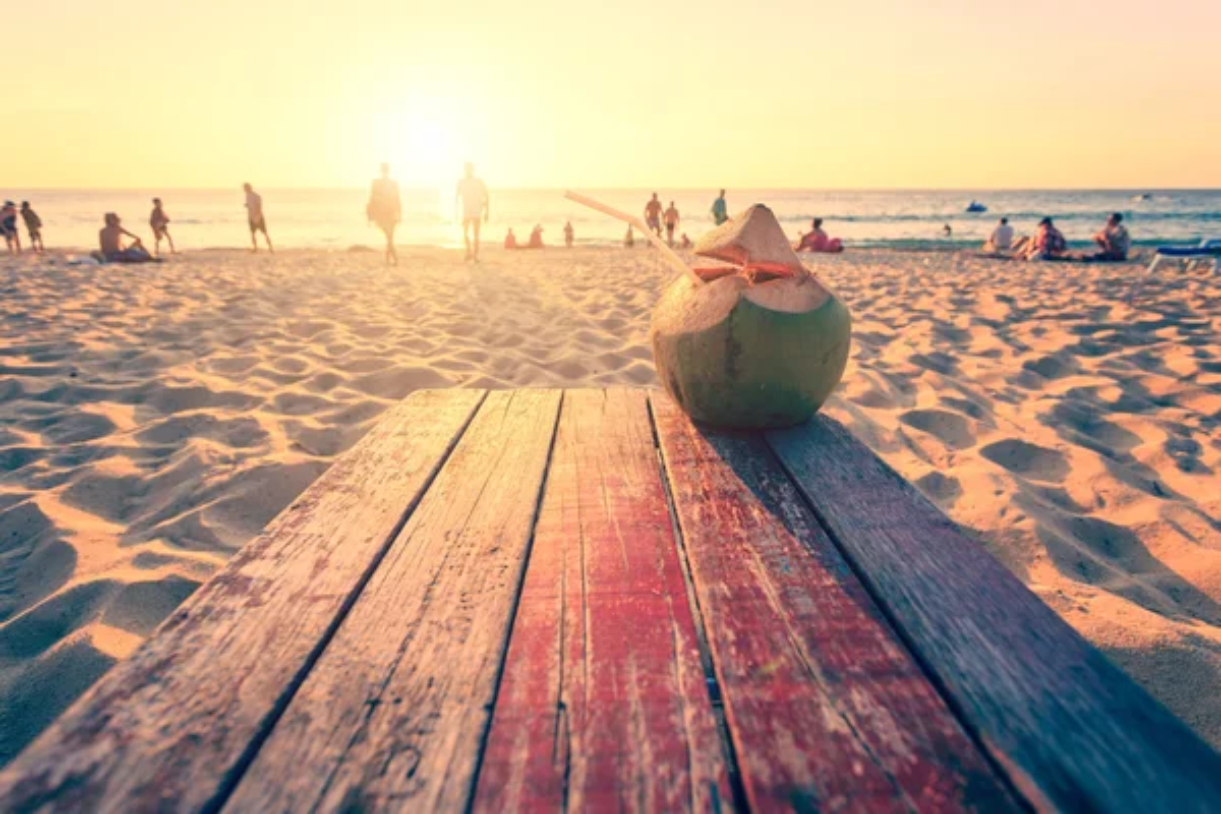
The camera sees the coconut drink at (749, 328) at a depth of 0.57 m.
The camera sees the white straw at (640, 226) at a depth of 0.62 m.
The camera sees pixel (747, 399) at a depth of 0.59 m.
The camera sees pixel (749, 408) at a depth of 0.60 m.
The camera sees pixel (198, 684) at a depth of 0.35 m.
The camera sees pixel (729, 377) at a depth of 0.58 m.
